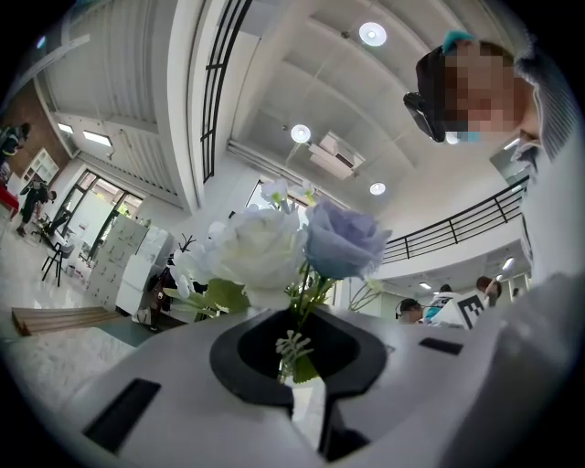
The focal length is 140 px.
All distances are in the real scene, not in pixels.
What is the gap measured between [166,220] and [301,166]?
15.219ft

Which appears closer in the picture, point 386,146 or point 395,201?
point 386,146

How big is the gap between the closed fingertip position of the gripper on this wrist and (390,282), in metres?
6.539

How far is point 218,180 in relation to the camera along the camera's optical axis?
3469mm

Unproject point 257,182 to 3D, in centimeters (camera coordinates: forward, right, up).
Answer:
(415.1, -108.4, 162.9)

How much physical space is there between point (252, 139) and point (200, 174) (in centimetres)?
314.2

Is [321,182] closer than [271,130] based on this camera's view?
No

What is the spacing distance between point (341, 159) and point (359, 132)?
1.490m

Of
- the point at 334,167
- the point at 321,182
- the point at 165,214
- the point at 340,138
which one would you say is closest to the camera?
the point at 165,214

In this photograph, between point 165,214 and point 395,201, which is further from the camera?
point 395,201

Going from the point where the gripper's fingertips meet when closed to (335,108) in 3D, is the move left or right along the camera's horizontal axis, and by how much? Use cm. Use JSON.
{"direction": "right", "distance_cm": 129.4}

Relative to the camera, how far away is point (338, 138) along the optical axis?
11.021ft

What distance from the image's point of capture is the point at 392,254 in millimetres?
4154

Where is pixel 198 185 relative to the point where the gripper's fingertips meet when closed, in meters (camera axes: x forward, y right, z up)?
(2.258, -1.859, 1.025)

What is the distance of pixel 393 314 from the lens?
15.132 feet

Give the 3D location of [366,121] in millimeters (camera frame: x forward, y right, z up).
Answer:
(3176, 2292, 3424)

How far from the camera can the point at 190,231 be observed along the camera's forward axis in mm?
2725

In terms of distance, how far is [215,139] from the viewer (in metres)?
2.522

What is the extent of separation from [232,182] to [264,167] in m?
1.126

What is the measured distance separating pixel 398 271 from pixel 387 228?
6.003 feet

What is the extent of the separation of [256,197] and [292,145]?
230.6 cm

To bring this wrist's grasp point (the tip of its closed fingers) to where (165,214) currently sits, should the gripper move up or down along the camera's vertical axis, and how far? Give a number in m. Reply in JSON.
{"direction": "up", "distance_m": 0.503}

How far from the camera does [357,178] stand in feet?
16.461

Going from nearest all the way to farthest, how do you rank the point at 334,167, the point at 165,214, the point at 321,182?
the point at 165,214 < the point at 334,167 < the point at 321,182

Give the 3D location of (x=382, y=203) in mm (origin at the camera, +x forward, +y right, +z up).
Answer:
(5273, 3948, 1314)

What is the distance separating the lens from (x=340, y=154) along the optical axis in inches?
127.66

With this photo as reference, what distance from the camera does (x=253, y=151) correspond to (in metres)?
3.785
